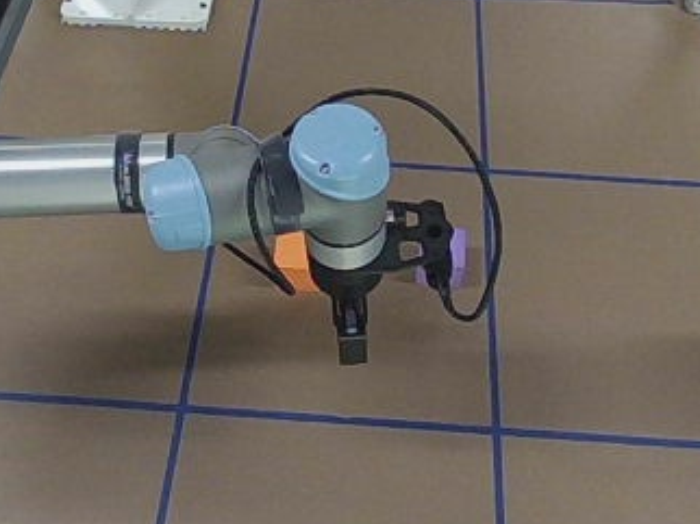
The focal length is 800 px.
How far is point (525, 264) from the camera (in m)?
1.141
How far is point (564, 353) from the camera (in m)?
1.062
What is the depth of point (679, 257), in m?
1.150
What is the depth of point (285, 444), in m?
0.993
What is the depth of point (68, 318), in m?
1.089
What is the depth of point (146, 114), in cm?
129.8
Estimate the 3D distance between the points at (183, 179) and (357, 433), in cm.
51.7
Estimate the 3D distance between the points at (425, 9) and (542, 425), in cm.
75.8
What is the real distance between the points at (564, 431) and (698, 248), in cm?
35.4
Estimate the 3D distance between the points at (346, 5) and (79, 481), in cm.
89.3
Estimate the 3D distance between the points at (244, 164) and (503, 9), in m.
0.947
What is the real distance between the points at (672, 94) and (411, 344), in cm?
63.1
